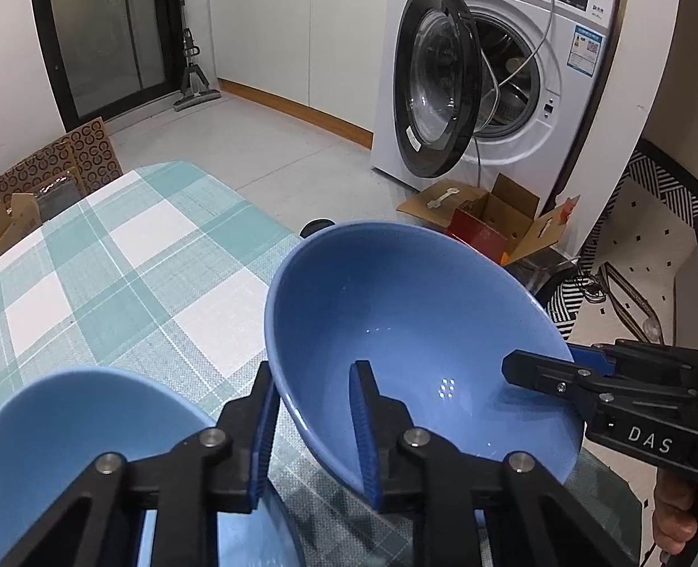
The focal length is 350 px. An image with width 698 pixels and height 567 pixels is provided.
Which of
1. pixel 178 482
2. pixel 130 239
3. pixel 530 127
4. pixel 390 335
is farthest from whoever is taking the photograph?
pixel 530 127

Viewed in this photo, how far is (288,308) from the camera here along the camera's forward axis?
0.152 meters

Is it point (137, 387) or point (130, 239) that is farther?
point (130, 239)

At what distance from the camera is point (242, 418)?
0.291 ft

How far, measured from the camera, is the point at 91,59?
105.2 centimetres

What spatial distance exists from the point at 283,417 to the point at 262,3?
162.1 cm

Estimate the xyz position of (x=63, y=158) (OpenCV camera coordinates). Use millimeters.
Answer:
(-864, -388, 747)

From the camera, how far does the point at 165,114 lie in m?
1.514

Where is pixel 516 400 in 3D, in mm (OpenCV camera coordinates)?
(100, 68, 180)

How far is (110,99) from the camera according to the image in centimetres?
127.9

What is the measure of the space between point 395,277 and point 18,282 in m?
0.384

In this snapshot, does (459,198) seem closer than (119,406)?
No

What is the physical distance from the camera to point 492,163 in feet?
2.851

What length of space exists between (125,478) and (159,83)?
6.629ft

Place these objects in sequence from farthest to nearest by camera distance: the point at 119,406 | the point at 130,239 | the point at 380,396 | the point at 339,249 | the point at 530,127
the point at 530,127
the point at 130,239
the point at 339,249
the point at 119,406
the point at 380,396

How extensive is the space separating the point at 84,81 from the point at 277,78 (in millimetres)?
981

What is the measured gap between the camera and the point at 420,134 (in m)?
0.813

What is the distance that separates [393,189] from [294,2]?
2.845ft

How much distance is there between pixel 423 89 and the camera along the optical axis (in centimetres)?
85.0

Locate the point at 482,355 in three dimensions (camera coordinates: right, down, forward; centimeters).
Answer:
(8.5, 4.5, 20.6)

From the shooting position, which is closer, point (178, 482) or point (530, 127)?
point (178, 482)

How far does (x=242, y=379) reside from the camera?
0.735ft

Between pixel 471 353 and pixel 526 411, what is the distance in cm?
5.3
